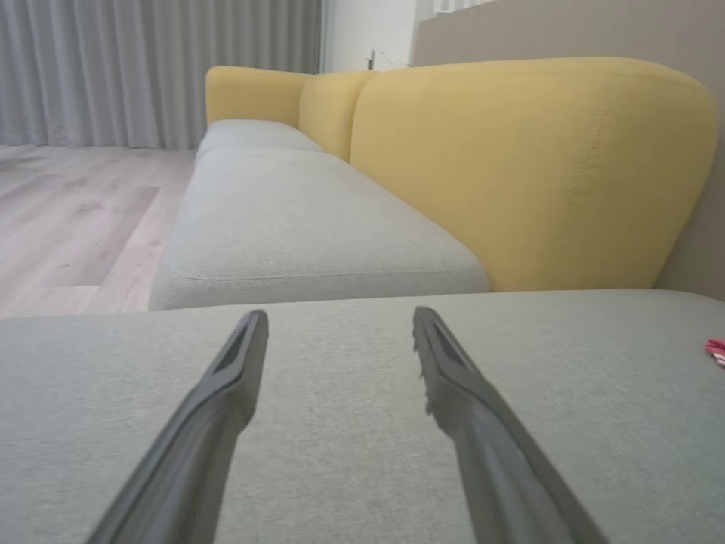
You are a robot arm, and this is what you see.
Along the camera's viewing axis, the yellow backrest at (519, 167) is 66.5 centimetres out.
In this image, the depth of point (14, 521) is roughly 16.0 centimetres.
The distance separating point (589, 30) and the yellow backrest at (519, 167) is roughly 50.4 centimetres.
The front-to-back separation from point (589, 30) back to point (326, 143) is 95.4 centimetres.
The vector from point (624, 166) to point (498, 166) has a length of 20.2 centimetres.
